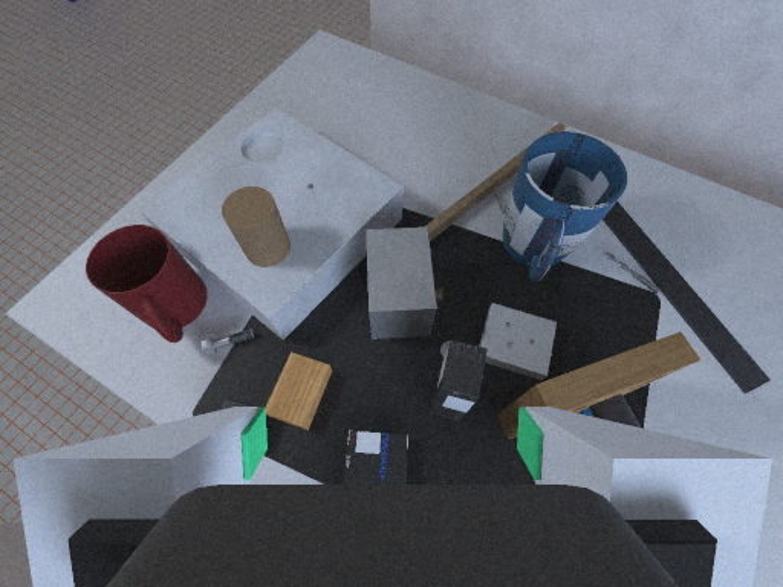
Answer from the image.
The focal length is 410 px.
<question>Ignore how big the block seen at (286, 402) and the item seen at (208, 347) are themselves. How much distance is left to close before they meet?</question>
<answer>4.9 cm.</answer>
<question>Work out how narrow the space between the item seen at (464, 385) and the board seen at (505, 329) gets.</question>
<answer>2.6 cm.</answer>
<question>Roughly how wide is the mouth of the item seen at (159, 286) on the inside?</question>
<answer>7.1 cm.</answer>
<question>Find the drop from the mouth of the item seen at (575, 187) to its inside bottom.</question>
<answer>11.9 cm.</answer>
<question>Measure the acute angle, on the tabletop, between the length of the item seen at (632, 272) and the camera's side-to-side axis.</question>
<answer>47 degrees.</answer>
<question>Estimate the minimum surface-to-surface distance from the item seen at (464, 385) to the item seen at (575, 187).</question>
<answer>11.3 cm.</answer>
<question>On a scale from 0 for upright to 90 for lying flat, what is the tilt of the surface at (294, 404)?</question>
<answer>90 degrees.</answer>
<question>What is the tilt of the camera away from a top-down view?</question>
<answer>26 degrees.</answer>
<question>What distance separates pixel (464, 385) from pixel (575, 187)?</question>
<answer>27.8 cm.</answer>
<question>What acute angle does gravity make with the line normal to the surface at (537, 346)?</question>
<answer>2 degrees.</answer>
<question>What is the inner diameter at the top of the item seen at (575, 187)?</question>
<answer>8.9 cm.</answer>
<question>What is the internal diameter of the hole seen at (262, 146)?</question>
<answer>4.9 cm.</answer>
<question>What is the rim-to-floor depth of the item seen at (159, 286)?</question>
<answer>8.9 cm.</answer>
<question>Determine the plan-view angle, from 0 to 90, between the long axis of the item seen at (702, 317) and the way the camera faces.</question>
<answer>24 degrees.</answer>
